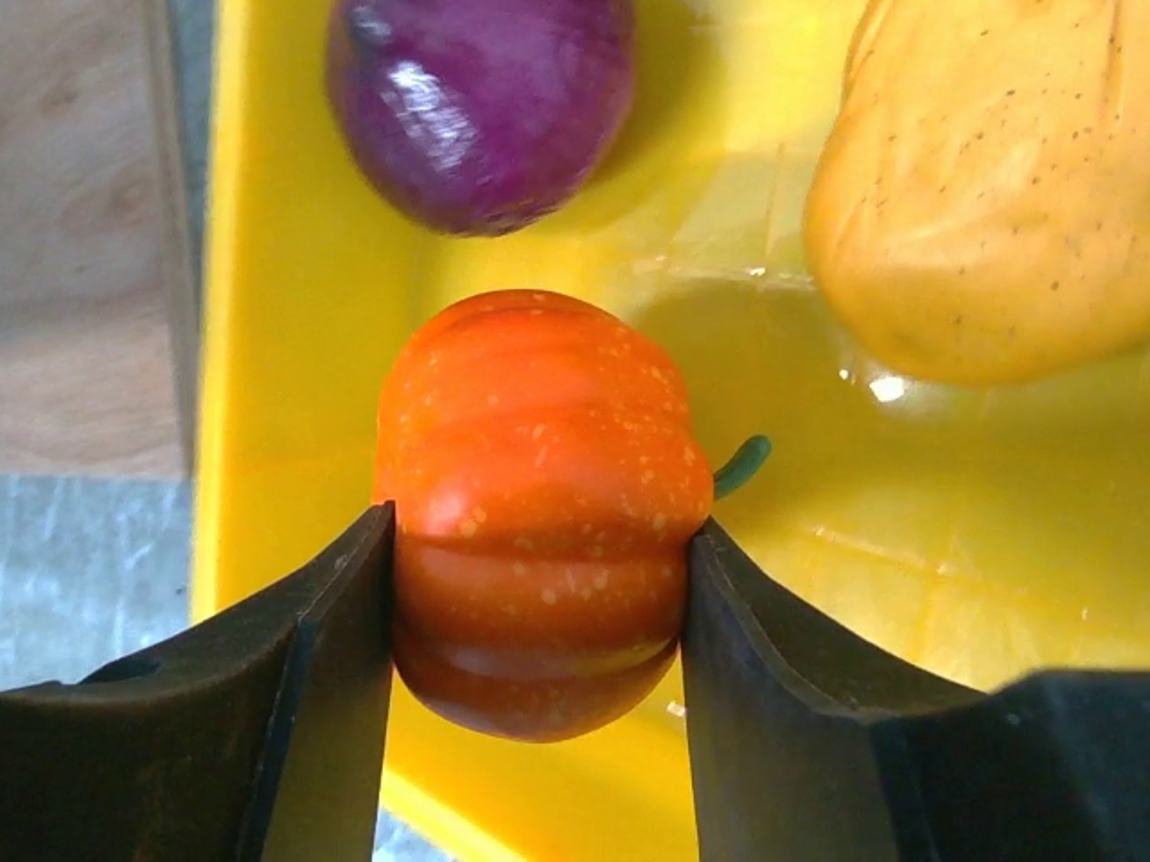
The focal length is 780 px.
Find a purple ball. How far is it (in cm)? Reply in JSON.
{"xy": [480, 85], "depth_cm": 15.8}
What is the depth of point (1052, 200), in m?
0.102
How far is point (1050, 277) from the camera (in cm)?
10.6
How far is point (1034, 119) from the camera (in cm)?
10.0
